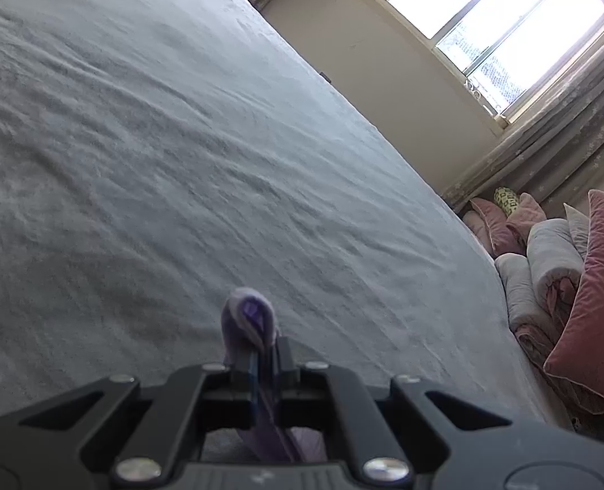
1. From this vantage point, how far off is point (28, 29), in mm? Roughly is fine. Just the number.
326
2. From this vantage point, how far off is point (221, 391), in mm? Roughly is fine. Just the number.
97
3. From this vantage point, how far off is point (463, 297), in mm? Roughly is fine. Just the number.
846
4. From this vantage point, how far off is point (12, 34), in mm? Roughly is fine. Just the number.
303
